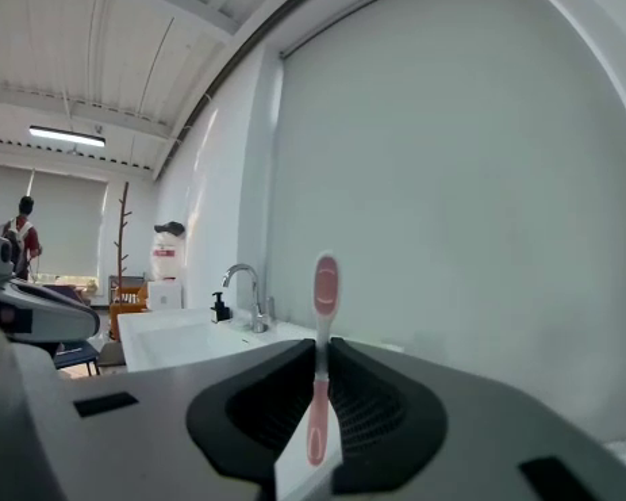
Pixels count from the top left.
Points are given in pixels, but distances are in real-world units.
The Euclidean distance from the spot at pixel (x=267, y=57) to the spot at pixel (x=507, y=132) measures 1.525 m.
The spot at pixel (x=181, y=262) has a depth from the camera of 1.707 m.
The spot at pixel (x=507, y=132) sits 0.382 m from the camera.
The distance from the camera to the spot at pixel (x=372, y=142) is 0.688 m.
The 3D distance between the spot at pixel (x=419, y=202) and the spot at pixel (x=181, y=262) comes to 1.917 m.
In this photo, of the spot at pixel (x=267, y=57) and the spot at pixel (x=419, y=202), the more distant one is the spot at pixel (x=267, y=57).
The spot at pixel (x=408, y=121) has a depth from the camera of 0.591 m.
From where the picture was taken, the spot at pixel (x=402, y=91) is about 0.605 m away.
